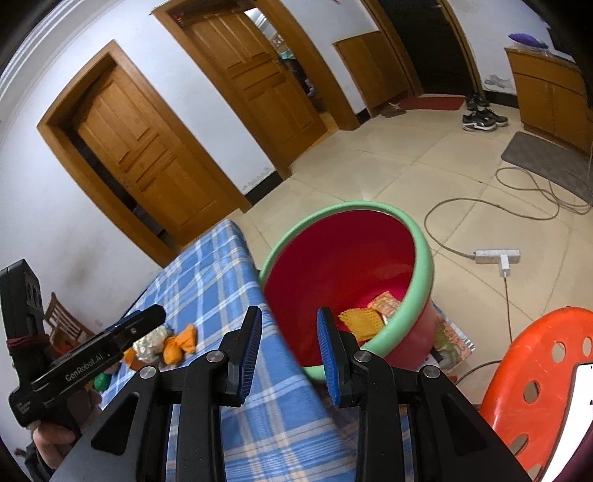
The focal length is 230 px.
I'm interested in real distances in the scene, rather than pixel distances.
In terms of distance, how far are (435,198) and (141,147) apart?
7.343 feet

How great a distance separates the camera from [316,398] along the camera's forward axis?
0.16 meters

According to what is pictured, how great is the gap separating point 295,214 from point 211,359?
1439 millimetres

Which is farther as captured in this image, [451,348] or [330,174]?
[330,174]

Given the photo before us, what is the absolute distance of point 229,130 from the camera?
61.62 inches

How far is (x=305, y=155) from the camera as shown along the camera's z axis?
2.10 meters

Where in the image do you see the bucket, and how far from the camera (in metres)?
[356,286], 0.439 metres

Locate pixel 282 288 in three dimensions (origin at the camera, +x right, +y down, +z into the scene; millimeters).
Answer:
(-15, 55, 366)

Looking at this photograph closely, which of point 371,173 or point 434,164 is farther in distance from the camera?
point 371,173

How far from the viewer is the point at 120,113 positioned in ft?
4.28

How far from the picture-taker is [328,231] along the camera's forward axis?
360 millimetres

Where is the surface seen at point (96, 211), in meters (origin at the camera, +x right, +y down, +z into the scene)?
(-1.605, -0.346, 1.356)

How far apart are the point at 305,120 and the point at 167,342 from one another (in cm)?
242.3

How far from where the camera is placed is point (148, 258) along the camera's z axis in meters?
1.75

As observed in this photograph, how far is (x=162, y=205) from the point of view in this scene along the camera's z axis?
6.426 feet

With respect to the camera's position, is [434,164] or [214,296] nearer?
[214,296]

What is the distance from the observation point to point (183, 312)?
13.91 inches

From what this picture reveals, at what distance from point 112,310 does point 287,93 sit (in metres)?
2.84
